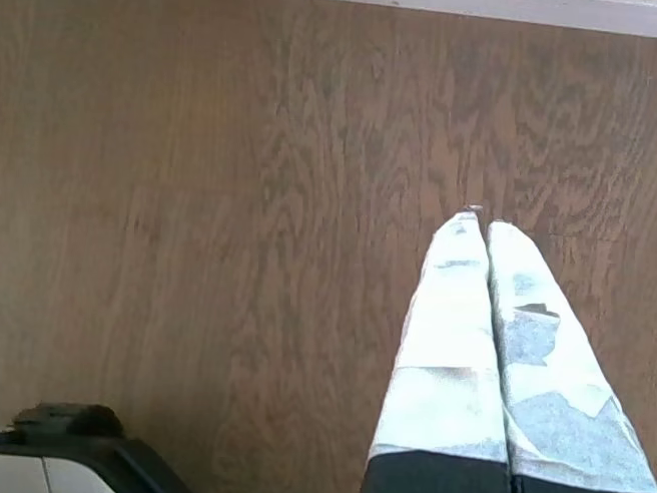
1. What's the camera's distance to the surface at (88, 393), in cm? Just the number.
70.3
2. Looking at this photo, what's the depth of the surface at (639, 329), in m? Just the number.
0.620
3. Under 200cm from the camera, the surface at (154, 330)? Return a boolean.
true
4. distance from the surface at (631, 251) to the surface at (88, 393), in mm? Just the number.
583
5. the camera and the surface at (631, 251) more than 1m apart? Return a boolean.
false
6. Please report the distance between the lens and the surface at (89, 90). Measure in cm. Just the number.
75.0
